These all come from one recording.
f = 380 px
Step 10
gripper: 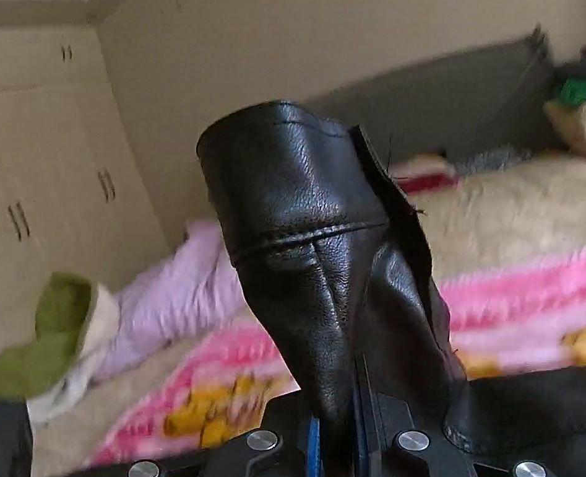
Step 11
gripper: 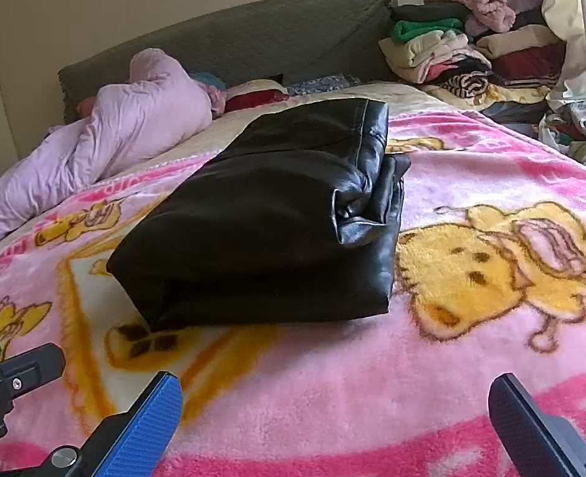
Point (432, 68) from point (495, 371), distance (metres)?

1.66 m

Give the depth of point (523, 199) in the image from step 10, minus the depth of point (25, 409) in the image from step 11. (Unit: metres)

0.77 m

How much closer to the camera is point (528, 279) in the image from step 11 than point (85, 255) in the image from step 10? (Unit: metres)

2.08 m

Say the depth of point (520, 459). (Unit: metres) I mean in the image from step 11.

0.07 m

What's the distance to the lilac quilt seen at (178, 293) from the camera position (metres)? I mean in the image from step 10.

0.96 m

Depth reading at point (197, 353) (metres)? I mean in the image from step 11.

0.25 m

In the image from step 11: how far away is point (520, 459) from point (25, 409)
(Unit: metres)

0.33 m

